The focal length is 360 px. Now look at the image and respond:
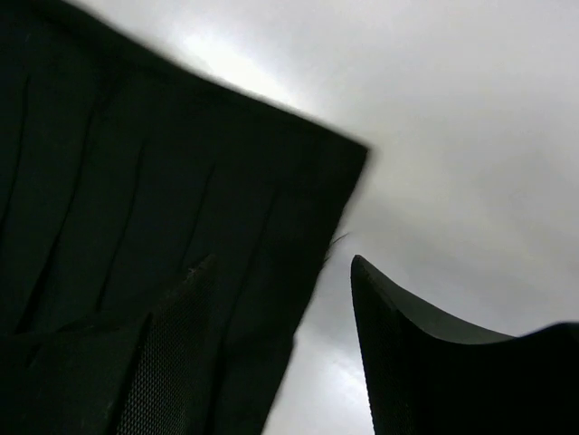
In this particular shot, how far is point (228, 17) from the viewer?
186 millimetres

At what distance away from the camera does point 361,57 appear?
7.01 inches

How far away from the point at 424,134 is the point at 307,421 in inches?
7.42

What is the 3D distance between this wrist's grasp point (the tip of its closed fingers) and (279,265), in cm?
5.9

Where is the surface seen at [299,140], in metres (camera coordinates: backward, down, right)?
(-0.191, -0.040, 0.001)

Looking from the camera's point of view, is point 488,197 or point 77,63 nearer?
point 488,197

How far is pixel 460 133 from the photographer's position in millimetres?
176

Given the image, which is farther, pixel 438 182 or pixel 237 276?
pixel 237 276

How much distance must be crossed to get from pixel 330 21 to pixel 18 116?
0.198 m

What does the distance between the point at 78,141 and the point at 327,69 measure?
156 mm

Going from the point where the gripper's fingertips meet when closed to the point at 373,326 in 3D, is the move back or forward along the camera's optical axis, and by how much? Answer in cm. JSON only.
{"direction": "back", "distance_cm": 4.8}

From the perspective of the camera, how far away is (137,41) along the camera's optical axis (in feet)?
0.649

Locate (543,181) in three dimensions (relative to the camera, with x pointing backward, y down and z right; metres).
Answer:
(-0.173, -0.016, 0.121)

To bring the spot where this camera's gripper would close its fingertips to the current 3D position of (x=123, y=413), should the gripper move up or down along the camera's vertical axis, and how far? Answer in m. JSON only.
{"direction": "down", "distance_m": 0.021}

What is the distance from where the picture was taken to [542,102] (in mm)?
167

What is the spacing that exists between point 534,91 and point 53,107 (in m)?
0.264

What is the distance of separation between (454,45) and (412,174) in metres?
0.064

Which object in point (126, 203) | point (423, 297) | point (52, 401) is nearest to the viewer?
point (52, 401)

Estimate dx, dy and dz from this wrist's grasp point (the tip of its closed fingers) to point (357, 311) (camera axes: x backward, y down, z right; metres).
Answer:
(0.024, 0.015, 0.027)

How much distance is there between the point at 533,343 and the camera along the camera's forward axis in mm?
38

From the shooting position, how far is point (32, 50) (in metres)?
0.208

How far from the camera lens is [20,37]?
207 millimetres

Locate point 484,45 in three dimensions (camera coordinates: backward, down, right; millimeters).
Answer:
(-167, -80, 89)

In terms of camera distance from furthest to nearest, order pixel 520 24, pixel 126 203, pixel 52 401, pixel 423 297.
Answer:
pixel 126 203 > pixel 423 297 > pixel 520 24 > pixel 52 401

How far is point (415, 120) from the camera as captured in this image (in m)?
0.179

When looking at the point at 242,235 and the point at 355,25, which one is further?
the point at 242,235

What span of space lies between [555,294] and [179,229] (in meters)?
0.210
